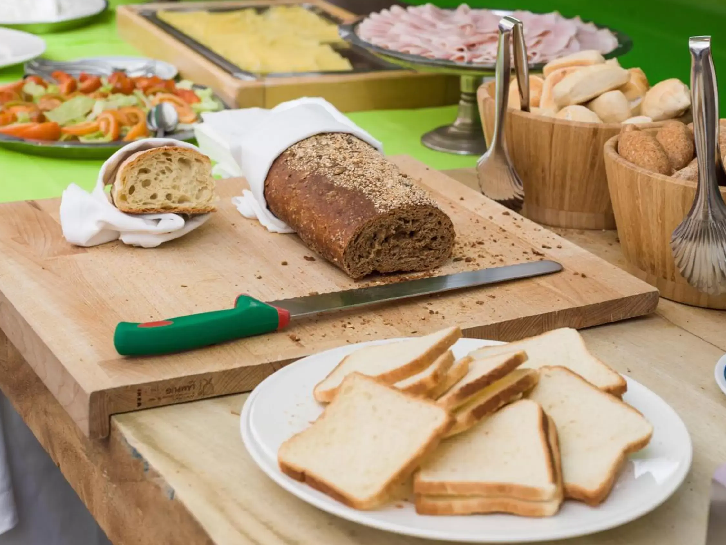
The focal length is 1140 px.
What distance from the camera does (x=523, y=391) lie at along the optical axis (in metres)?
0.88

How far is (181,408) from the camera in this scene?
0.97 m

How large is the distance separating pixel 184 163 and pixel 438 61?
509 mm

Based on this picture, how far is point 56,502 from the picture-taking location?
1.58m

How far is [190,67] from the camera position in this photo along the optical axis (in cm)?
213

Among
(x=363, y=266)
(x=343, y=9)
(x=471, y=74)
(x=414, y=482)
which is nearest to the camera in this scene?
(x=414, y=482)

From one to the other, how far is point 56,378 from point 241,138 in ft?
1.59

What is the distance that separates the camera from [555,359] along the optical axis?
3.17 feet

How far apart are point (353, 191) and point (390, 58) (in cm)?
54

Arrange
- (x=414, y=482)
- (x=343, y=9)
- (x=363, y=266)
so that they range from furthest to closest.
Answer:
1. (x=343, y=9)
2. (x=363, y=266)
3. (x=414, y=482)

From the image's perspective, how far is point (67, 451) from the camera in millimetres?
1073

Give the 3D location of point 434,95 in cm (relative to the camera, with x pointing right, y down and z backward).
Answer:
(13, -33, -209)

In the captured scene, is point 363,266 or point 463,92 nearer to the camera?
point 363,266

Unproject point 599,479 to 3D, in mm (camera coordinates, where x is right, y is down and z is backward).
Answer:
(162, 142, -781)

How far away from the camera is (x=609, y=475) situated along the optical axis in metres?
0.78

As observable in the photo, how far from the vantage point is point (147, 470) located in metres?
0.89

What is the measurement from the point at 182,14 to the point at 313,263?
4.37ft

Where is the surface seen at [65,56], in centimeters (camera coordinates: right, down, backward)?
(-62, -45, -237)

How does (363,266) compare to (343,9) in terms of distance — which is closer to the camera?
(363,266)

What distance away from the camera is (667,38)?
2017mm

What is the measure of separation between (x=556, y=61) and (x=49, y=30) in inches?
58.4

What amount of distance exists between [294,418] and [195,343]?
167 mm

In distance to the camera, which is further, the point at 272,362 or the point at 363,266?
the point at 363,266
